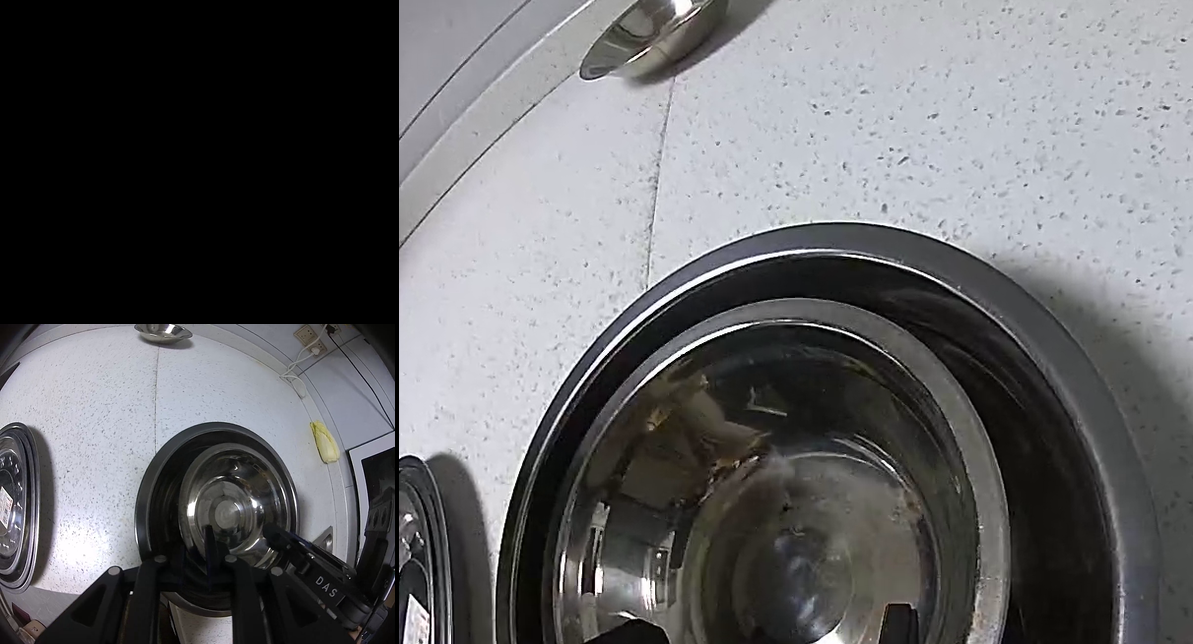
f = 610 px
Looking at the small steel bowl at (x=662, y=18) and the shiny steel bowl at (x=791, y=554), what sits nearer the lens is the shiny steel bowl.
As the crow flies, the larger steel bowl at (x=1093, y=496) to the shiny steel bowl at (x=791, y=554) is 3.7 inches.
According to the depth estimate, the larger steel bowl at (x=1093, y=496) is 3.8 inches from the camera.
